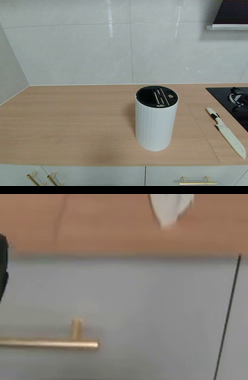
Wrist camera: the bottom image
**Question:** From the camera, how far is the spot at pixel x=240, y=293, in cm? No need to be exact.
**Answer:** about 38 cm

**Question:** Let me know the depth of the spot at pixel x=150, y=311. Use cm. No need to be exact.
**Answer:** about 40 cm

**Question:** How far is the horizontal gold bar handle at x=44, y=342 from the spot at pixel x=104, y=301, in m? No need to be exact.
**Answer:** about 0.08 m

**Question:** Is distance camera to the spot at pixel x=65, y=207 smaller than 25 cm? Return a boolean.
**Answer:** false

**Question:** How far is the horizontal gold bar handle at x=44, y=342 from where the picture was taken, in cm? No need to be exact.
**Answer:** about 41 cm

